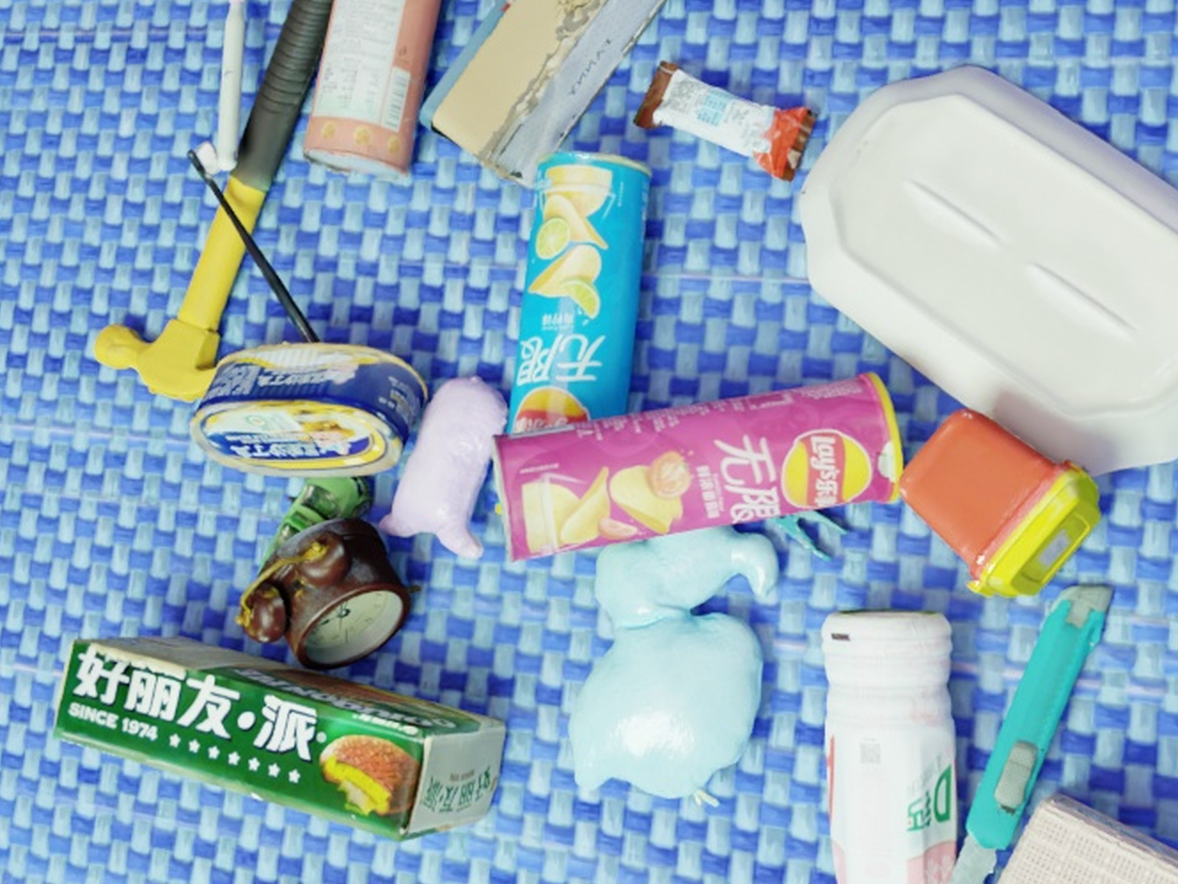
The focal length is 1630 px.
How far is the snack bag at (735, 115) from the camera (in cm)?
95.8
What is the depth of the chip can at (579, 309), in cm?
94.5
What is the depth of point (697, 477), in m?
0.83
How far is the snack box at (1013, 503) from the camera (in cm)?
84.0
